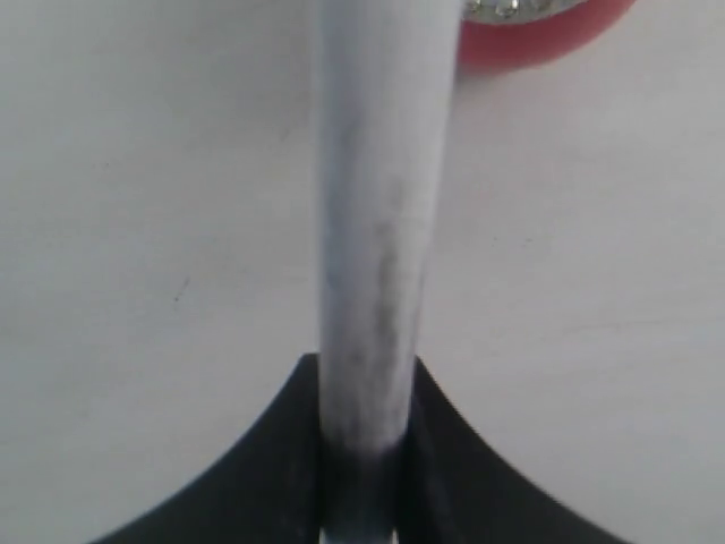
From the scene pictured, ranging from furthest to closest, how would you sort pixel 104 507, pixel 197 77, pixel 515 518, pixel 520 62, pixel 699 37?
pixel 104 507 > pixel 197 77 > pixel 699 37 > pixel 520 62 > pixel 515 518

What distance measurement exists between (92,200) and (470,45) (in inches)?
10.10

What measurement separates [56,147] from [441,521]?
0.368m

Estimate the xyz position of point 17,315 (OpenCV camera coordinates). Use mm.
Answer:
(-232, 46, 380)

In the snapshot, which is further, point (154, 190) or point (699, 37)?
point (154, 190)

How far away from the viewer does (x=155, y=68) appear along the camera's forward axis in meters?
0.333

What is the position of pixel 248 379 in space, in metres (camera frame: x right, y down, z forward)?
(-0.070, 0.082, 0.347)

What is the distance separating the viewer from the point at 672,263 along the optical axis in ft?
0.935

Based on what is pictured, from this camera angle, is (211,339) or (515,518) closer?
(515,518)

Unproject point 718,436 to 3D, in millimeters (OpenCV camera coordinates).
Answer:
(185, 98, 291)

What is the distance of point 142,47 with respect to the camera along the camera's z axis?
0.333 metres

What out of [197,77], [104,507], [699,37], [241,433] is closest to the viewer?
[699,37]

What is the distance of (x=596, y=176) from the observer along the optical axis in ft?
0.942

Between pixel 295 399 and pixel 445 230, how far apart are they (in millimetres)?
225

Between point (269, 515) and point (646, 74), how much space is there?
0.932 feet

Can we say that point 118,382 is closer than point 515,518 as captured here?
No

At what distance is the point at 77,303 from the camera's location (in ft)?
1.208

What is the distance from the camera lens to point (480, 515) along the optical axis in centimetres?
6.4

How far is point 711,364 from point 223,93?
11.85 inches

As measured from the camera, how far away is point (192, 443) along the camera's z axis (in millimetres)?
362

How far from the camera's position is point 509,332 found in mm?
308

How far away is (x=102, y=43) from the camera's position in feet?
1.109

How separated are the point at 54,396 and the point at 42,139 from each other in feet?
0.560
